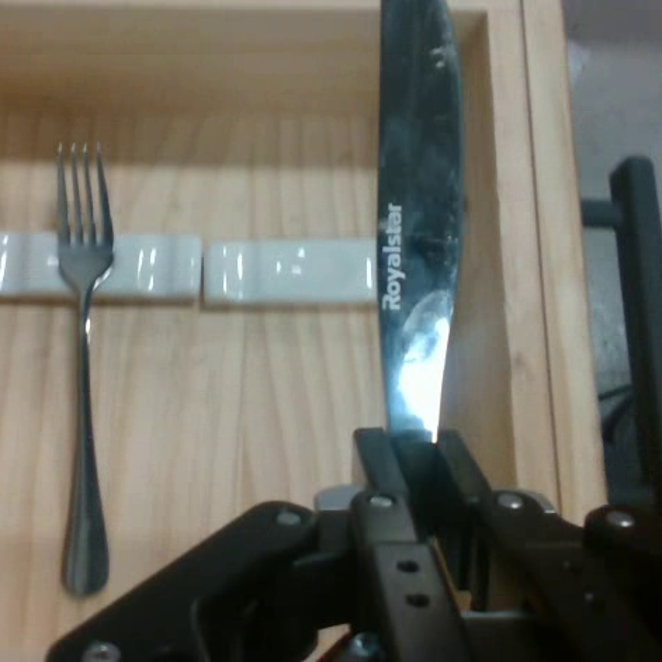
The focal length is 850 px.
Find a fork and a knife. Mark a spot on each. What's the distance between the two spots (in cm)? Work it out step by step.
Fork: at (85, 243), depth ≈ 43.2 cm
Knife: at (422, 114), depth ≈ 17.5 cm
Difference in the image plane ≈ 12.4 cm
Depth difference = 43.2 − 17.5 = 25.7 cm
Distance = √(difference in the image plane² + depth difference²) = √(12.4² + 25.7²) = 28.5 cm
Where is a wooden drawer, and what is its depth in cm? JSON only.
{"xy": [228, 100], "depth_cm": 45.4}
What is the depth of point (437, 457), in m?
0.17
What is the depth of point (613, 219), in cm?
40.6
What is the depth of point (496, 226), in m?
0.35
